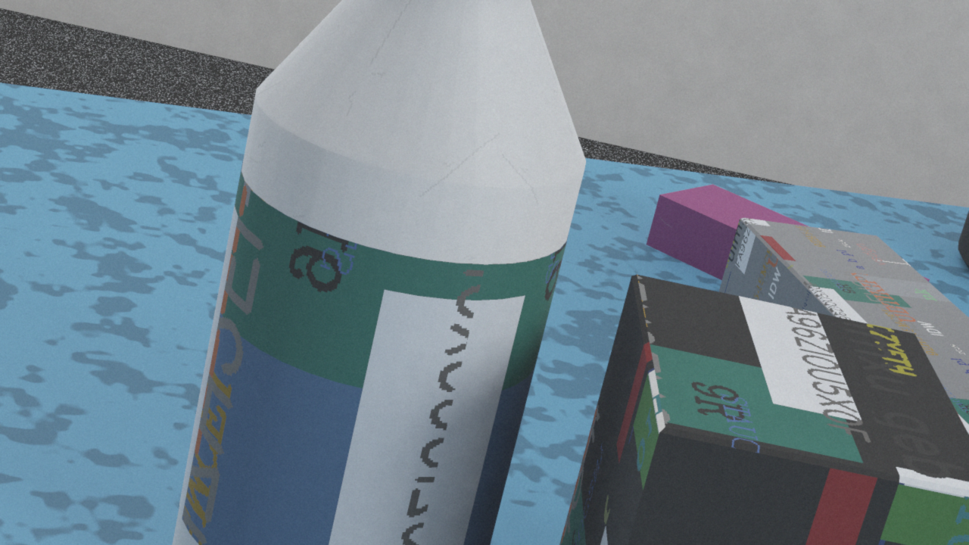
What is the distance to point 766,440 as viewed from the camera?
0.295 meters

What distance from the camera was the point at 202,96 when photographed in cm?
309.2

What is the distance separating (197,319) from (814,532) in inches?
8.73

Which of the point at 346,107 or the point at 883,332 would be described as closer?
the point at 346,107

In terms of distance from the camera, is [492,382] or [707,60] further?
[707,60]

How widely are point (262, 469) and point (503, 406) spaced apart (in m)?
0.044

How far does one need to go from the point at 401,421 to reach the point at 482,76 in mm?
61

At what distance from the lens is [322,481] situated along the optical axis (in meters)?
0.327

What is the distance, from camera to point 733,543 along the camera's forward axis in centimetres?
29.8

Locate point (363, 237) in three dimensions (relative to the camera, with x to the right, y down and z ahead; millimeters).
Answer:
(-20, -6, 312)

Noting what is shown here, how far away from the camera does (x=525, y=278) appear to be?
324 mm

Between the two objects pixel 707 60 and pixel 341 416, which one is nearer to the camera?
pixel 341 416

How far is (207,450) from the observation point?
34.1 centimetres

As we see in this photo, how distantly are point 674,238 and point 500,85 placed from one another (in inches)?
11.71

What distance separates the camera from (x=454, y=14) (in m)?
0.313

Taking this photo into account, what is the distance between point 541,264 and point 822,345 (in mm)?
56

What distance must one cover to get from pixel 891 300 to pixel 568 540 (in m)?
0.169

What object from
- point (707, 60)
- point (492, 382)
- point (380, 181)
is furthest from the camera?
point (707, 60)

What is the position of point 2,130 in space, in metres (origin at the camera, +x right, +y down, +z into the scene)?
(-0.149, -0.044, 0.577)

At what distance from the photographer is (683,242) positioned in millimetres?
603

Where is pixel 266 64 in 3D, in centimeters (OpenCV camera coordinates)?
(-39.1, -37.2, 333.9)

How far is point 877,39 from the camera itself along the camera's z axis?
329.3 cm

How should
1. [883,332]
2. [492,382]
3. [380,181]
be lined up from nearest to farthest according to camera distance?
[380,181]
[492,382]
[883,332]
